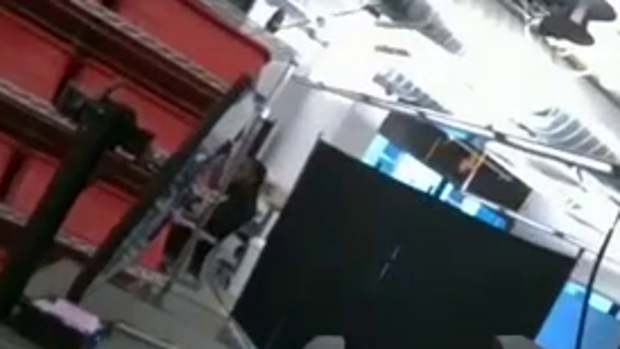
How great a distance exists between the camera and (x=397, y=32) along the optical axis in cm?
541.5

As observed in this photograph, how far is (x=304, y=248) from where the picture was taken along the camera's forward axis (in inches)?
201.43

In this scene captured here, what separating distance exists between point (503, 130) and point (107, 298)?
4192 mm

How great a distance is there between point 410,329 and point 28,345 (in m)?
3.07

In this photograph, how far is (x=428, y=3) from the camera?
4862 mm

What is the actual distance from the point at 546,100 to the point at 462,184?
82.9 cm

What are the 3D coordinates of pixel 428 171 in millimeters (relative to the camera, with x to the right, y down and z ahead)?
(878, -17, 5385)

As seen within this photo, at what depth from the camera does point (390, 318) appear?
13.515ft

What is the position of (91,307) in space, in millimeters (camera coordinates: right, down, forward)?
(-422, 259, 1428)

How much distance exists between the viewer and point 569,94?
493.3 cm

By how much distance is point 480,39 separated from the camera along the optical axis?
489.6 cm

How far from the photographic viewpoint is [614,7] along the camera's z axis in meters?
2.54

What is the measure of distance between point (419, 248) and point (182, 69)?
2.25 metres

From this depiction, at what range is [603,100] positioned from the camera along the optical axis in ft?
16.45

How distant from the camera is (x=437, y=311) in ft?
12.74

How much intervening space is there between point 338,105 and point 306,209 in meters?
0.86

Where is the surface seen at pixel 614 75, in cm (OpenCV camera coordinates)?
(201.8, -64.7, 482.5)
